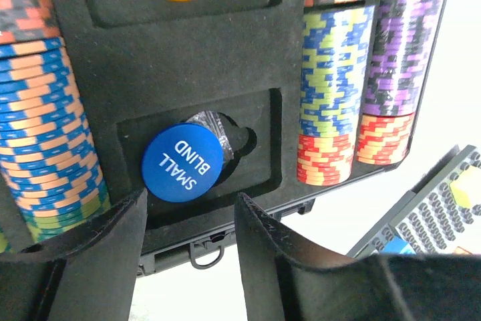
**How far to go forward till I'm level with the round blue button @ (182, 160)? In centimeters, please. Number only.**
2

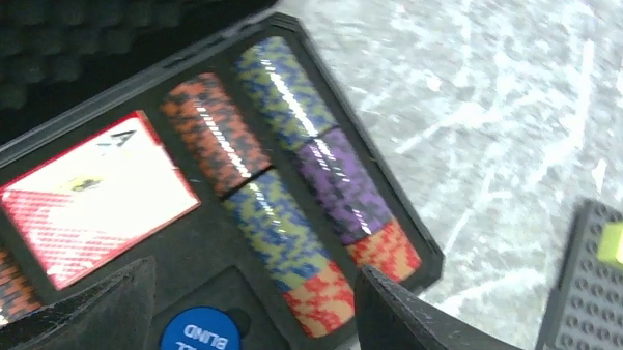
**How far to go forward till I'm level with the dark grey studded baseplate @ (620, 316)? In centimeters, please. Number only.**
9

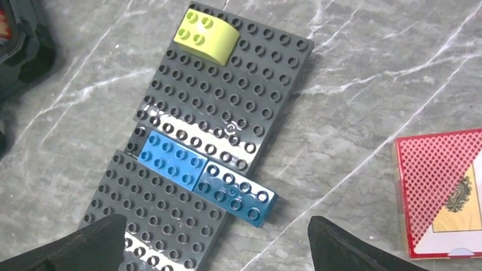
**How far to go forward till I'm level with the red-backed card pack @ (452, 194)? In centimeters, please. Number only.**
6

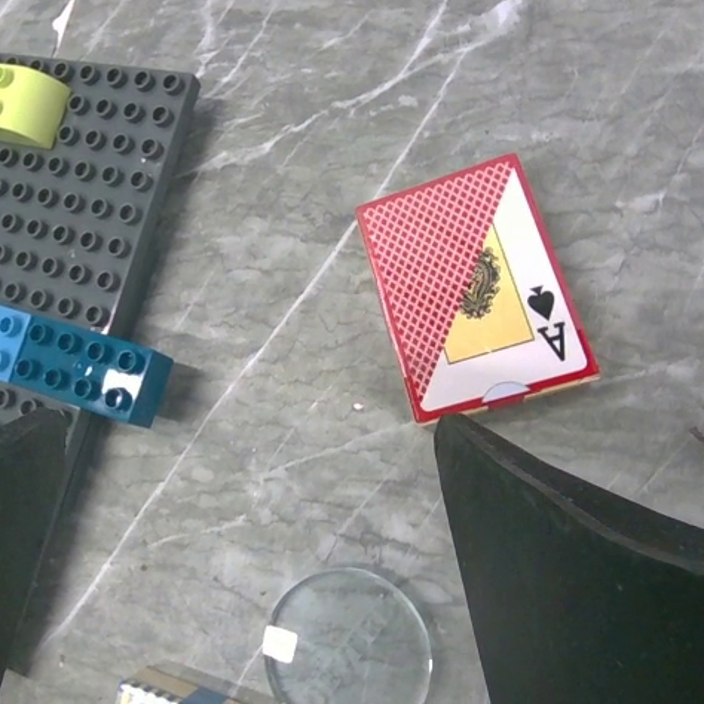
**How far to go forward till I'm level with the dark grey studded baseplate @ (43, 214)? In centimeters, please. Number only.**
16

